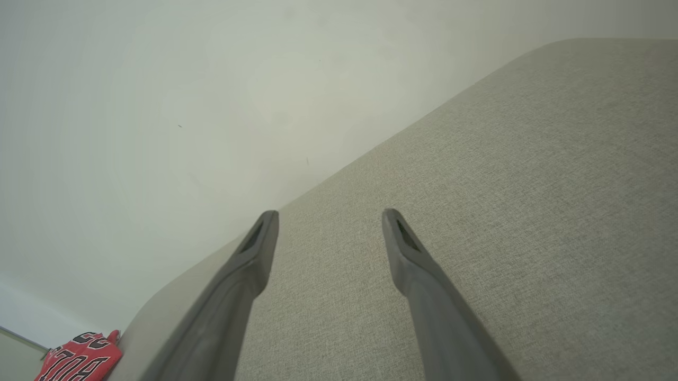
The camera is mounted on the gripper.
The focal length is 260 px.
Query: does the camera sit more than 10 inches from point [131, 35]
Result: Yes
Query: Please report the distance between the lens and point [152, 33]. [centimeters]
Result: About 50 centimeters
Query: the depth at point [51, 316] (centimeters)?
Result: About 91 centimeters
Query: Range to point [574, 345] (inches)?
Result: About 5 inches
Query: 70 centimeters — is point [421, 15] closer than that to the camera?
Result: Yes
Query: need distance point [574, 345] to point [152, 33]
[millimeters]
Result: About 762 millimeters
